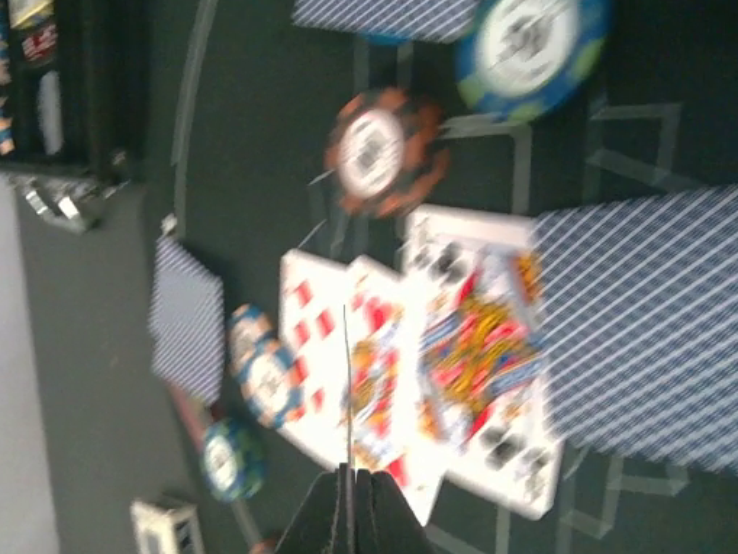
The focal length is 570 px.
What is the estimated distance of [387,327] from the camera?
205 mm

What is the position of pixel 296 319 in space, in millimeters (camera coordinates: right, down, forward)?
(-32, 19, 246)

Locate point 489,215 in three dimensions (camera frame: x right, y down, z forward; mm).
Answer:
(36, -18, 172)

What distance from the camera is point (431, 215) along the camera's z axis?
18.6cm

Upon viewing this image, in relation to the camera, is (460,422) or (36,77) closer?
(460,422)

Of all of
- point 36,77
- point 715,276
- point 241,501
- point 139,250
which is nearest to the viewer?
point 715,276

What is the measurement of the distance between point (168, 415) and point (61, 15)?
273 mm

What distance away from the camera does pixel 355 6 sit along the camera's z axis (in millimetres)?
190

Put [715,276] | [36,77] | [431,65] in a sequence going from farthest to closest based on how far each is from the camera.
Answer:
[36,77]
[431,65]
[715,276]

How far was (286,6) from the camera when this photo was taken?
0.232 meters

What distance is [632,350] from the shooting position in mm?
144

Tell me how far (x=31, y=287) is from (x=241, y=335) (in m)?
0.447

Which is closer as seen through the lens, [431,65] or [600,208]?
[600,208]

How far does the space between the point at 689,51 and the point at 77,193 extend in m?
0.353

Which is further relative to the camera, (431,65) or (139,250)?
(139,250)

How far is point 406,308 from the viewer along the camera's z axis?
0.197m

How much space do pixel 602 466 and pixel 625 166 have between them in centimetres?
7.9

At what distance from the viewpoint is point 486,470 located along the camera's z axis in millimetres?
179

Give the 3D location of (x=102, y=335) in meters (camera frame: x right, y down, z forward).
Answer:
(-0.216, 0.047, 0.446)

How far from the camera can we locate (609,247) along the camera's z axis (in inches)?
5.75

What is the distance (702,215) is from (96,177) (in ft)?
1.014

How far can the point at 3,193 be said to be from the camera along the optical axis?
66.5cm
